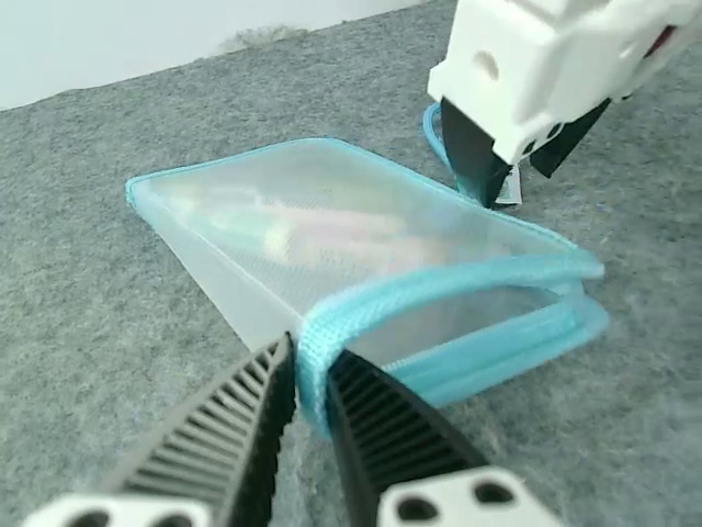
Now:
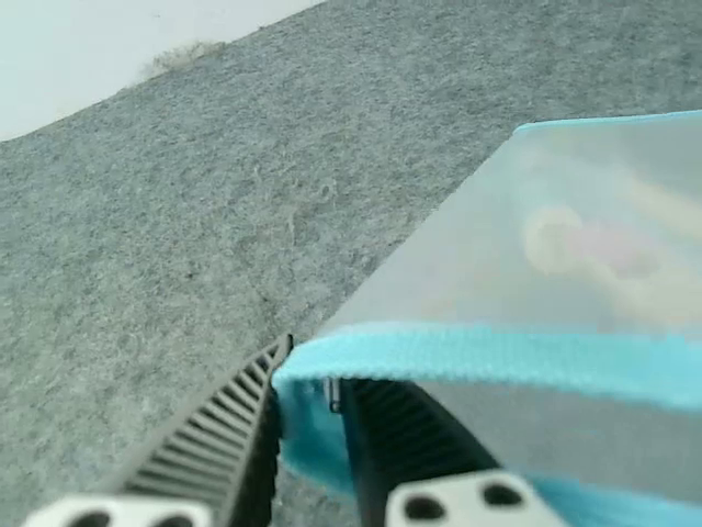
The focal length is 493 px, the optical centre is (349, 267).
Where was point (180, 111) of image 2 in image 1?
[254, 89]
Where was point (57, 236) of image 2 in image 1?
[120, 190]
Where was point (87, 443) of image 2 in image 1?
[128, 395]
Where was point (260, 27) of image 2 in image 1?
[343, 21]
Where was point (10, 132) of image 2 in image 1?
[85, 80]
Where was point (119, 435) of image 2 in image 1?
[160, 393]
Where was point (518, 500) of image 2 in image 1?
on the gripper
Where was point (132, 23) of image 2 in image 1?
out of view
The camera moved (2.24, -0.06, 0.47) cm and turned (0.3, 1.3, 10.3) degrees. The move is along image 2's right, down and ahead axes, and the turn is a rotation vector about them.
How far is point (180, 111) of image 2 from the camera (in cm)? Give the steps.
In image 1: (254, 89)
Lens distortion: small
With the camera's turn undone = (254, 89) rotated by (-0.3, -1.3, -10.3) degrees = (212, 112)
Shift in x = 212 − 180 = 32 px
Pixels from centre = 212 − 349 = -137 px
Depth = (focal length × move right − pixels from centre × move ahead) / shift = (493 × 2.24 − (-137) × 0.47) / 32 = (1104.32 − (-64.39)) / 32 = 1168.71 / 32 = 36.5 cm
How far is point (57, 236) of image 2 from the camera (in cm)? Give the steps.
In image 1: (120, 190)
Lens distortion: small
With the camera's turn undone = (120, 190) rotated by (-0.3, -1.3, -10.3) degrees = (96, 235)
Shift in x = 96 − 57 = 39 px
Pixels from centre = 96 − 349 = -253 px
Depth = (focal length × move right − pixels from centre × move ahead) / shift = (493 × 2.24 − (-253) × 0.47) / 39 = (1104.32 − (-118.91)) / 39 = 1223.23 / 39 = 31.4 cm
